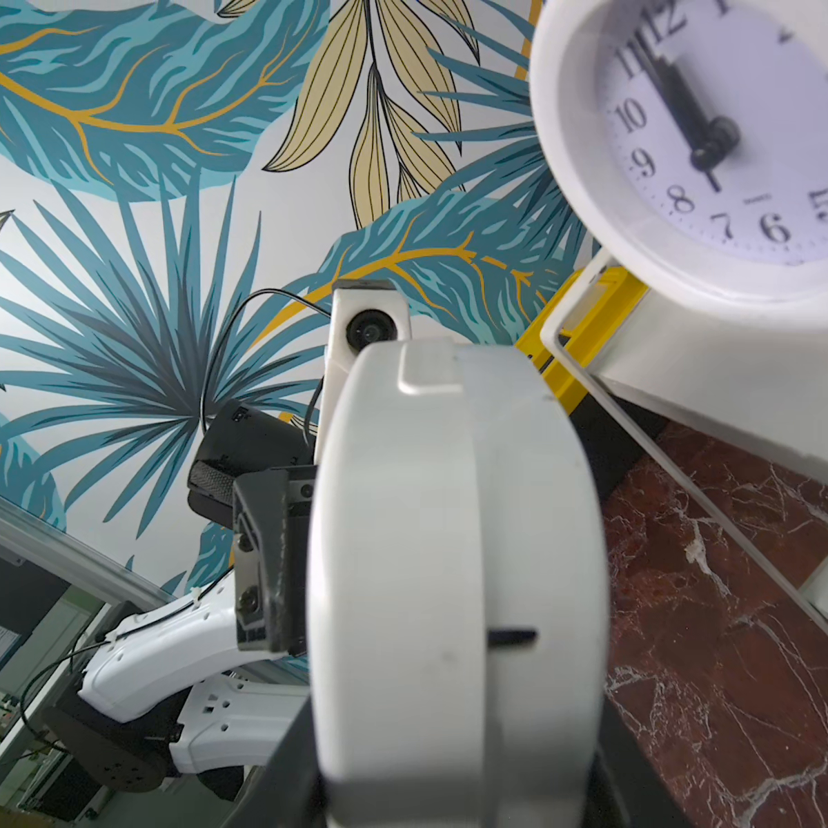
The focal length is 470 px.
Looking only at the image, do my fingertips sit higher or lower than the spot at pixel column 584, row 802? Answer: In the image, the fingertips appear higher than the spot at pixel column 584, row 802.
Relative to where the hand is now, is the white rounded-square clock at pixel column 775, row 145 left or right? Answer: From what I can see, right.
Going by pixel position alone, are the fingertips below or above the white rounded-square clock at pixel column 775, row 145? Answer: The fingertips appear below the white rounded-square clock at pixel column 775, row 145 in the photo.
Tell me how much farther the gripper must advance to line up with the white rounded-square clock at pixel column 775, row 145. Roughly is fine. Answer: 0.04 m more.
